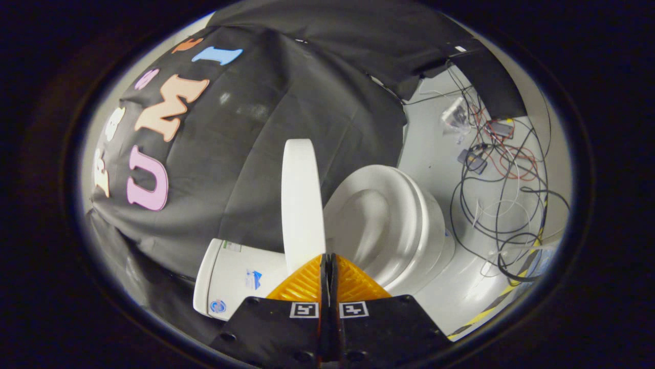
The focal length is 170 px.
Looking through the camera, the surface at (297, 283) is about 95 mm away.
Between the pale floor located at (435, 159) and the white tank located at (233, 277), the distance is 904 mm.
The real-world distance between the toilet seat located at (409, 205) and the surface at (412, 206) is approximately 6 mm.
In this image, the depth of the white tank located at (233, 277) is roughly 337 mm.
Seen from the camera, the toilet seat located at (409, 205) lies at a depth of 230 mm.
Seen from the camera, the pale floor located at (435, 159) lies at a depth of 644 mm.
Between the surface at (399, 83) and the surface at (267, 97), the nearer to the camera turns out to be the surface at (267, 97).
